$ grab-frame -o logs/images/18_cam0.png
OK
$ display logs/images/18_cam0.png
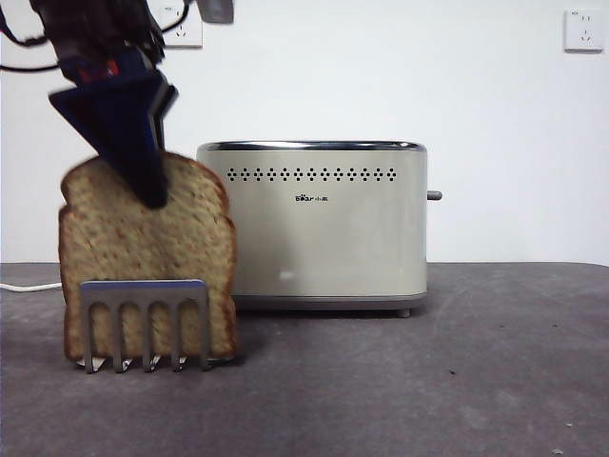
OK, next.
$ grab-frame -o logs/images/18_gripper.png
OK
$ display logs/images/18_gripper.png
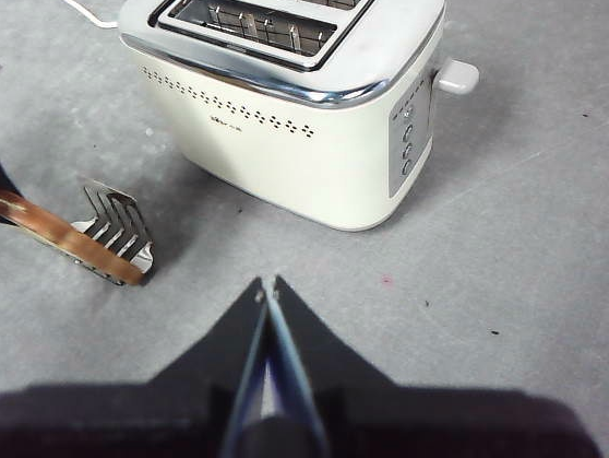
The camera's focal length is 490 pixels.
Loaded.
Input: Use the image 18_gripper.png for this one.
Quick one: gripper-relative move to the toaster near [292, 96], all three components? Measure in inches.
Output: 0.6 to the right; 0.6 up; 8.8 forward
